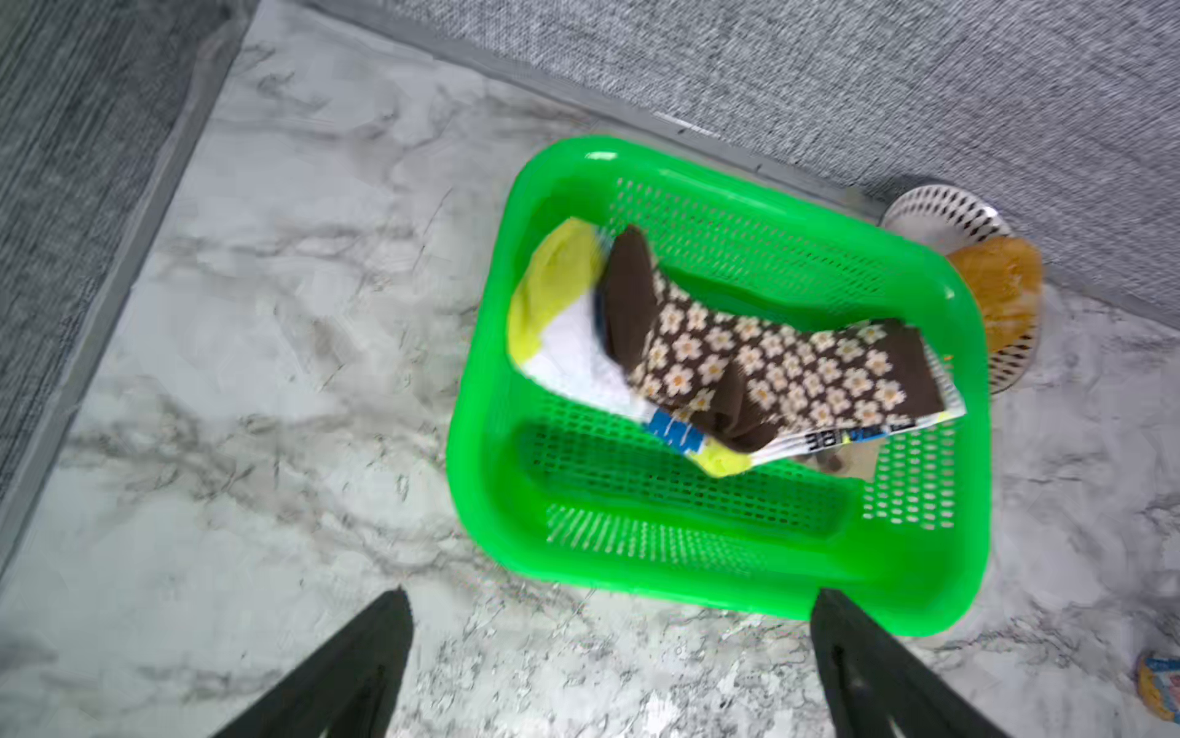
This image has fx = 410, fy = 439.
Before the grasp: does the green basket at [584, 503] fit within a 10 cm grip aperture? no
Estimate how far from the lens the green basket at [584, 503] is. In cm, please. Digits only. 32.2
